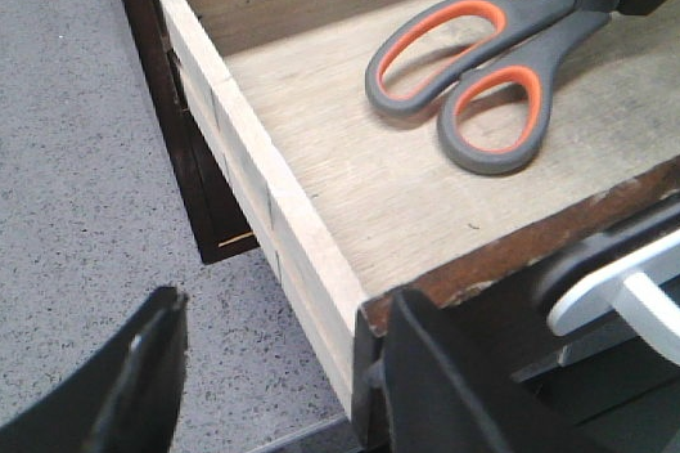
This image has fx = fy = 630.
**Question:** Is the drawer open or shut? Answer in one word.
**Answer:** open

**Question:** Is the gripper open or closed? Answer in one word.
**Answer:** open

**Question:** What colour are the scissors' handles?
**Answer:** grey and orange

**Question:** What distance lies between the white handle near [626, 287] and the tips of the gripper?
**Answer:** about 10.4 cm

